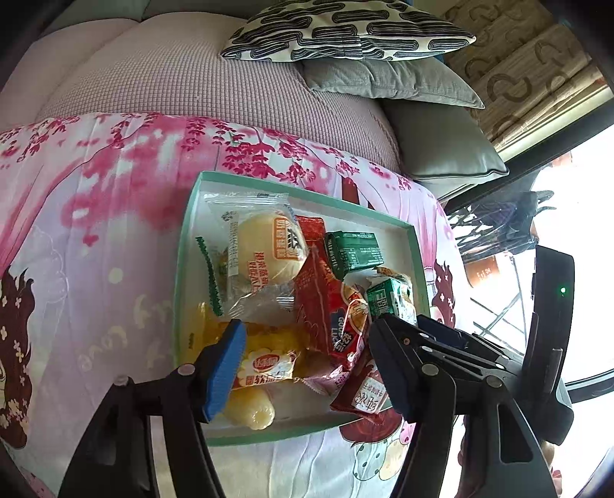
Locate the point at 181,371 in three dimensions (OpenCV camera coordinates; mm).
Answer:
(-44, 39, 69)

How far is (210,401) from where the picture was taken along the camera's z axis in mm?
61

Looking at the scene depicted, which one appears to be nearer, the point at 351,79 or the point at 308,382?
the point at 308,382

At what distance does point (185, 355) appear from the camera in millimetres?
142

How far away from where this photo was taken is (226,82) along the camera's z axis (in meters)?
0.26

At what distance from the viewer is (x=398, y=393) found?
0.08 m

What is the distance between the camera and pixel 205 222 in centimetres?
20.3

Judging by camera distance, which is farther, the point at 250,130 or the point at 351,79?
the point at 351,79

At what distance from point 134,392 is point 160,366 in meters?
0.12

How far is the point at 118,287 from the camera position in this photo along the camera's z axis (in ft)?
0.49

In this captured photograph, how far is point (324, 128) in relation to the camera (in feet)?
1.09

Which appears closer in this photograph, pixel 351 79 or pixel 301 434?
pixel 301 434

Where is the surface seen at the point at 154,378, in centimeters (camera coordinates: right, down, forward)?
(-12.3, 9.3, 14.5)

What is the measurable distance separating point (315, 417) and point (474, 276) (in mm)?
1626

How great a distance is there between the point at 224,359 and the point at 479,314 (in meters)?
1.58

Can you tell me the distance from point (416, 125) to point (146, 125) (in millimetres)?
505

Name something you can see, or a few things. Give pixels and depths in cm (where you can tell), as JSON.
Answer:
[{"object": "bun", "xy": [269, 245], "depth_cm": 15.3}, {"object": "red packet", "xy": [330, 318], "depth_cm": 15.1}, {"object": "pink blanket", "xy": [96, 230]}, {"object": "yellow packet", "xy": [265, 364], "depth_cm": 14.8}]

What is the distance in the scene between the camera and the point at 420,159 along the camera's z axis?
16.49 inches
